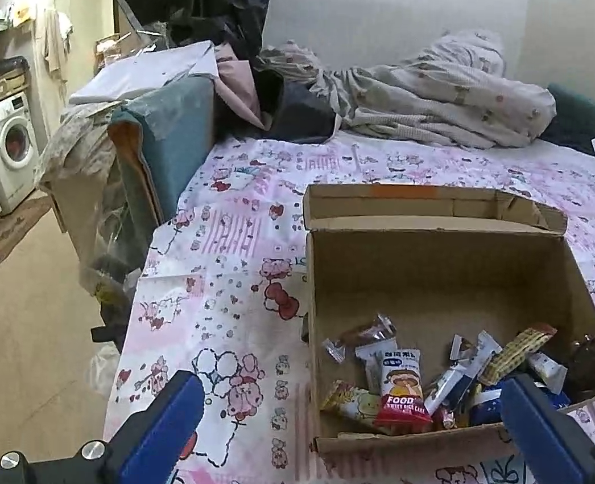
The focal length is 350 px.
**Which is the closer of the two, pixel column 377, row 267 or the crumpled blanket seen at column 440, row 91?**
pixel column 377, row 267

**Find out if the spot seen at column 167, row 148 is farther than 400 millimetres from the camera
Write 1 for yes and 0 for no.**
1

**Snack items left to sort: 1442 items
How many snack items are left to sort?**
There are 1442 items left to sort.

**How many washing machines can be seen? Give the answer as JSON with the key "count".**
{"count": 1}

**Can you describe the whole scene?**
An open cardboard box holding several wrapped snacks sits on a bed with a pink and white cartoon-print sheet. A crumpled blanket lies toward the back of the bed, and a white washing machine stands off to the left. Two blue gripper fingers show at the bottom of the view.

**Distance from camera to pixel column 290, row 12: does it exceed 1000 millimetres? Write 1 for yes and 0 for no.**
1

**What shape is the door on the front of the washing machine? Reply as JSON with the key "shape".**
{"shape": "round"}

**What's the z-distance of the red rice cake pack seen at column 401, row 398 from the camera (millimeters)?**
around 245 millimetres

